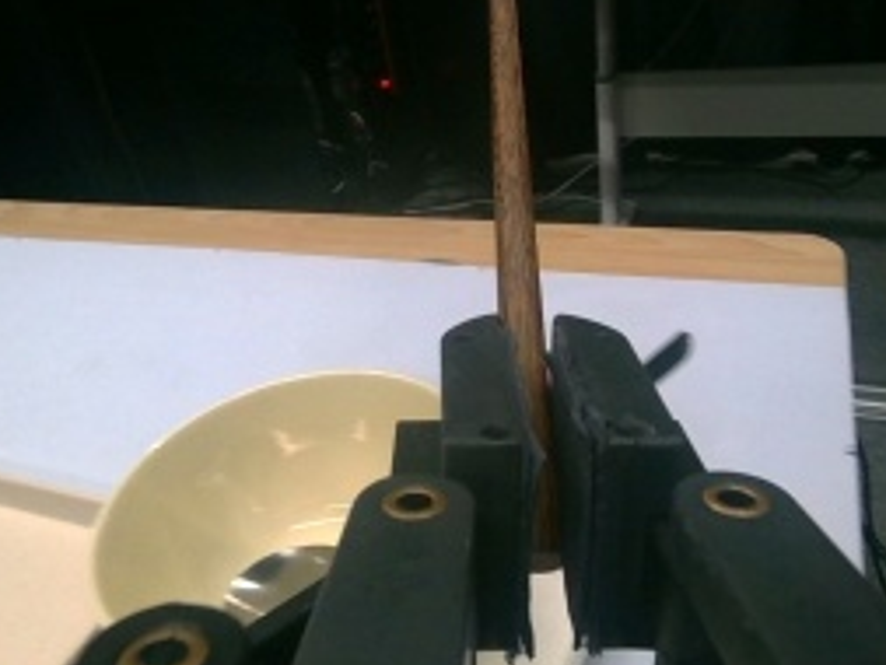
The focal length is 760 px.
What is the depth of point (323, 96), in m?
1.820
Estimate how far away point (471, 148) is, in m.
2.026
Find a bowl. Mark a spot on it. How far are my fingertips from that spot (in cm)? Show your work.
Where the fingertips would meet: at (521, 376), depth ≈ 11.2 cm
Bowl: at (236, 491), depth ≈ 27.1 cm
Forward = object depth − fingertip depth = 27.1 − 11.2 = 15.9 cm
Right of the fingertips ≈ -8.9 cm
Down from the fingertips ≈ 5.0 cm
Distance = √(forward² + right² + down²) = √(15.9² + (-8.9)² + 5.0²) = 18.9 cm
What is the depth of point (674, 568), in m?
0.070
